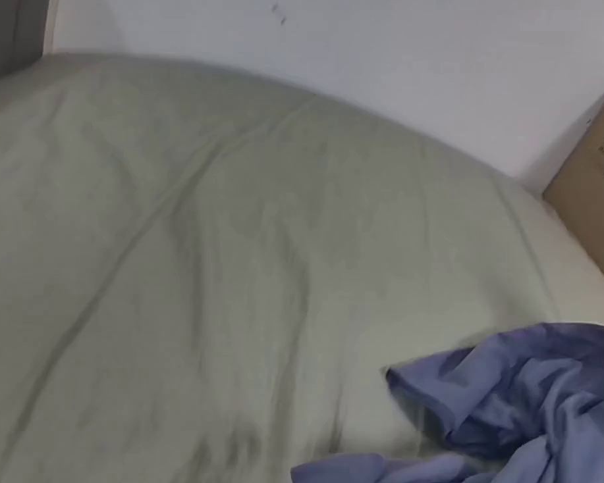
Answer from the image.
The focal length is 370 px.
Which one is less deep in the scene, the spot at pixel column 192, row 434 or the spot at pixel column 310, row 118?
a. the spot at pixel column 192, row 434 b. the spot at pixel column 310, row 118
Answer:
a
What's the range from the camera to the spot at pixel column 143, row 349?
a. 411 mm b. 796 mm c. 110 mm d. 213 mm
Answer:
d
How far is it from the spot at pixel column 310, row 118 over to the spot at pixel column 281, row 262?
a. 456 mm b. 223 mm
Answer:
a
Length of the straight line joining the spot at pixel column 65, row 172 and the spot at pixel column 78, row 82?
a. 186 mm b. 768 mm c. 92 mm d. 378 mm
Answer:
d
Tell me: the spot at pixel column 78, row 82 or the spot at pixel column 281, row 262, which is nearer the camera?
a. the spot at pixel column 78, row 82 b. the spot at pixel column 281, row 262
Answer:
b
The spot at pixel column 143, row 349 is how far from the spot at pixel column 192, row 434?
a. 144 mm b. 96 mm c. 64 mm d. 43 mm
Answer:
c
Camera distance of the spot at pixel column 27, row 365?
a. 353 mm b. 700 mm c. 178 mm
Answer:
c
How far is the spot at pixel column 65, row 172 from where the picture was taken?
a. 175 mm b. 344 mm
Answer:
b
